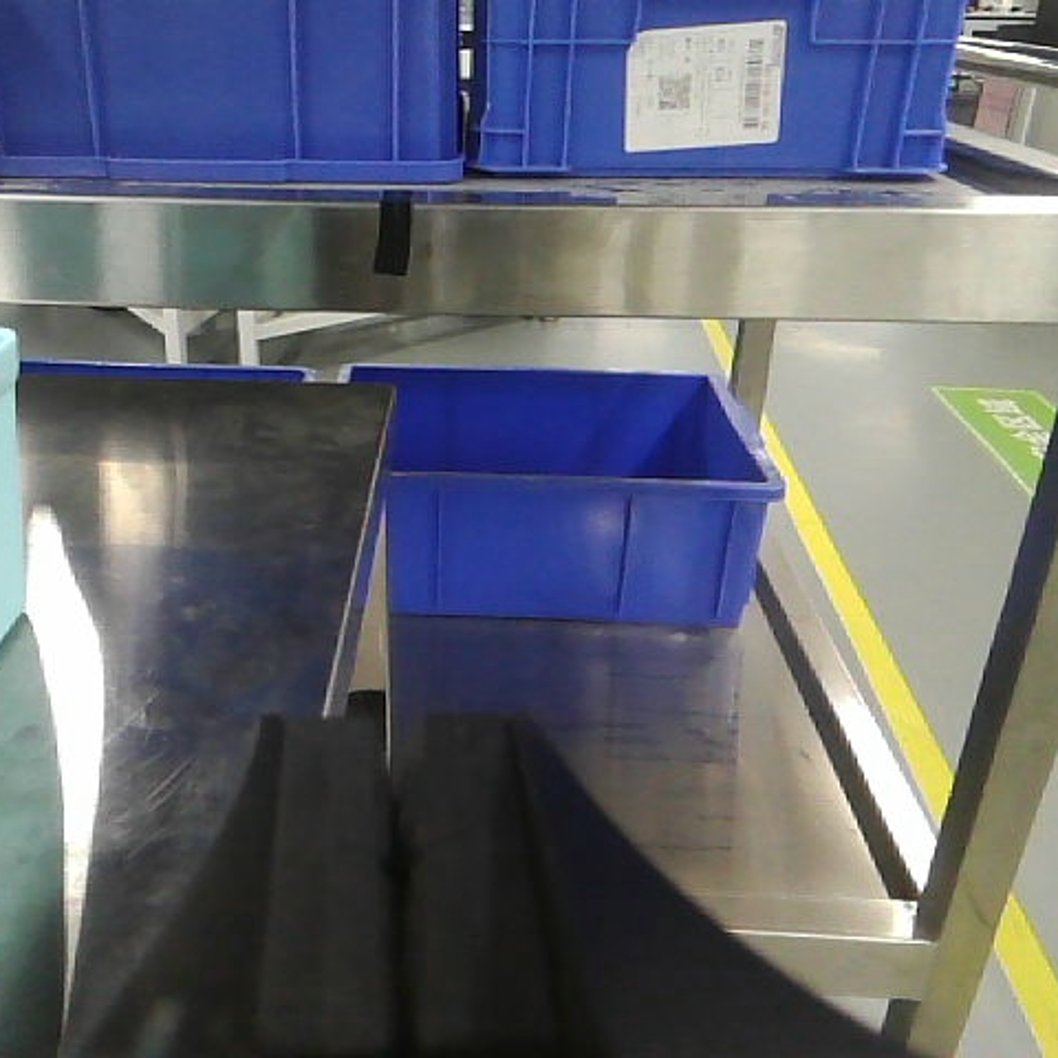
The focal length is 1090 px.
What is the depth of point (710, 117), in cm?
71.1
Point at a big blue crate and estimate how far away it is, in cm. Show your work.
Location: (865, 76)
Edges: (472, 88), (946, 88)
Span in pixels = 946 - 472 = 474 px
Physical span ≈ 29.7 cm
Distance from the camera = focal length × physical span / span in pixels = 1090 × 29.7 / 474 = 68.3 cm
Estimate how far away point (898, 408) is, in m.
2.58
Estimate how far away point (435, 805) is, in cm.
9.7
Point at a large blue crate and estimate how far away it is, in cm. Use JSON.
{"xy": [131, 89], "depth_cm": 71.0}
